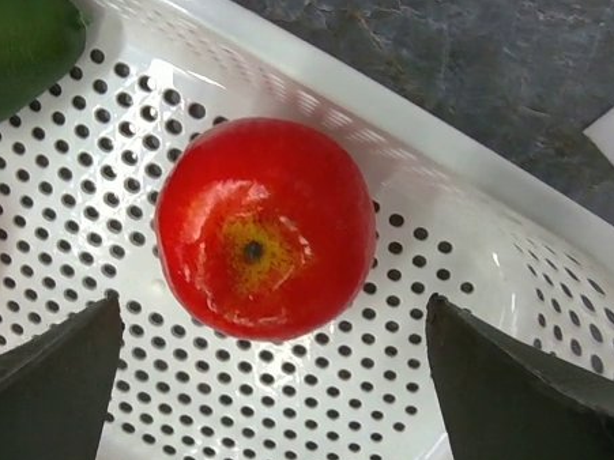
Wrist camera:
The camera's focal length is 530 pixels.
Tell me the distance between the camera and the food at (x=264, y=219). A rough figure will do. Approx. 0.16 m
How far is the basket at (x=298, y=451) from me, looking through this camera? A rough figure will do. Approx. 0.26 m
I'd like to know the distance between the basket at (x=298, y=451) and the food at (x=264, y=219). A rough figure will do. Approx. 0.15 m
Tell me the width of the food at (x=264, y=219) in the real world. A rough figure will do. Approx. 0.07 m
